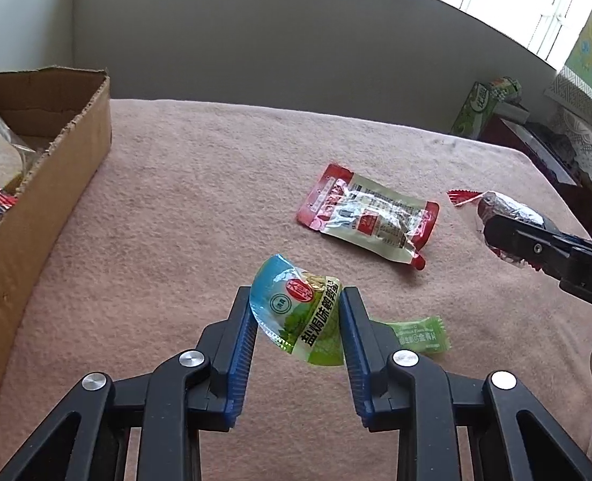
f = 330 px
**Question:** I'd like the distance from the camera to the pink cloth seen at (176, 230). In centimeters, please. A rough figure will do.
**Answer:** 20

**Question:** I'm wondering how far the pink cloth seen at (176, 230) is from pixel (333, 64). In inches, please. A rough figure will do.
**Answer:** 27

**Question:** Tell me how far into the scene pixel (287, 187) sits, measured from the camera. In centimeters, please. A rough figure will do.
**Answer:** 25

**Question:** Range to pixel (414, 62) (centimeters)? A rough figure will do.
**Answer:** 75

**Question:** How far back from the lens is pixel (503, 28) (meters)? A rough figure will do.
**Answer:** 1.38

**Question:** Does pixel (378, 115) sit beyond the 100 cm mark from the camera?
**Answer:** nope

